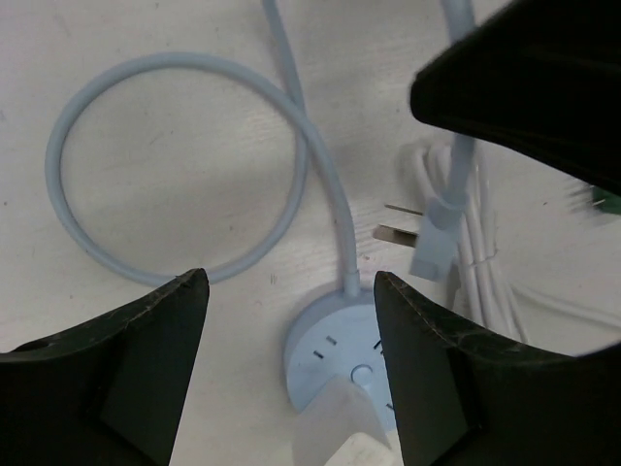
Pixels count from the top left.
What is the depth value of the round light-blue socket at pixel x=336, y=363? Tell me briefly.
The depth is 0.251 meters.
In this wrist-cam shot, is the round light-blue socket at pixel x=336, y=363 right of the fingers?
yes
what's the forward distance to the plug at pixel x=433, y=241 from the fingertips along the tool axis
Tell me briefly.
0.028 meters in the pointing direction.
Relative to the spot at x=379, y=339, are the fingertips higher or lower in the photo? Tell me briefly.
The fingertips are higher in the photo.
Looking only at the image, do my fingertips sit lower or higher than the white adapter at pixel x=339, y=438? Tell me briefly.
In the image, the fingertips appear higher than the white adapter at pixel x=339, y=438.
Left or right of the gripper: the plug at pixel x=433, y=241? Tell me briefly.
Easy: right.
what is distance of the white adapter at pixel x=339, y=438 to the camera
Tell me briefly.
Roughly 0.200 meters.
